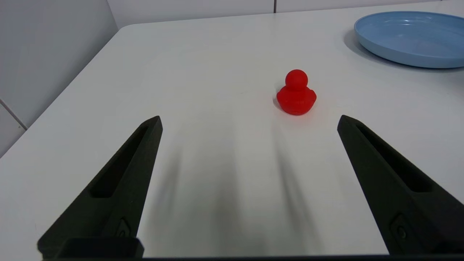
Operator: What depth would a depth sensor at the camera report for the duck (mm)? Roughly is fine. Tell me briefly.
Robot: The camera depth at the duck is 270 mm.
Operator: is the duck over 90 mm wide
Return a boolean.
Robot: false
